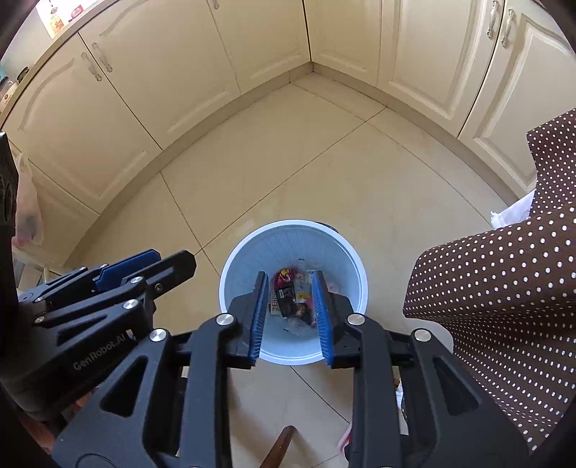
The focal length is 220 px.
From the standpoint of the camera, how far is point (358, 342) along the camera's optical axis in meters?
0.069

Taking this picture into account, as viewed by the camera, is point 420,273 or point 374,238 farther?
point 374,238

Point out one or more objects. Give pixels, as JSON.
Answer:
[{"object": "brown polka-dot cloth", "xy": [504, 288]}]

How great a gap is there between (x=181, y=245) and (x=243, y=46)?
805 mm

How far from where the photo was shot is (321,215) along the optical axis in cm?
68.1

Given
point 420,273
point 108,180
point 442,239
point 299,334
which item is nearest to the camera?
point 420,273

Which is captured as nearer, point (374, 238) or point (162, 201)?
point (374, 238)

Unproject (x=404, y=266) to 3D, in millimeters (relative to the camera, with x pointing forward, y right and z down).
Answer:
(577, 339, 130)

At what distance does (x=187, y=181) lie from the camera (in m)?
0.831

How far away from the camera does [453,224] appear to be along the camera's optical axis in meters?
0.593

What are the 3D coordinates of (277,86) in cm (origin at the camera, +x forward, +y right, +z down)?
(94.0, -5.6, -66.7)

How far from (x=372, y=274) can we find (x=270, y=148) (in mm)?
582

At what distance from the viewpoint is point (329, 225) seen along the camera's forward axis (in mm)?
663

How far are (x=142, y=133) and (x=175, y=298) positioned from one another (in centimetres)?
62.1

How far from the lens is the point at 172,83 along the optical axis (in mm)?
606

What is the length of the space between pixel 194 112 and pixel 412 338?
3.126ft

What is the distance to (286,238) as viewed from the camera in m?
0.416

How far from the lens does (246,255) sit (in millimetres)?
408
